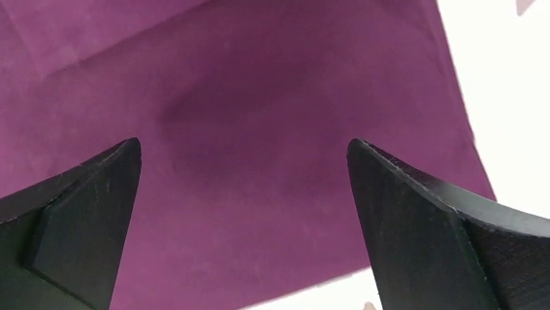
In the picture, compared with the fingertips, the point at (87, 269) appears lower.
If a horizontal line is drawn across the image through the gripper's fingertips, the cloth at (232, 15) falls above it.
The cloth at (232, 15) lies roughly 53 millimeters from the fingertips.
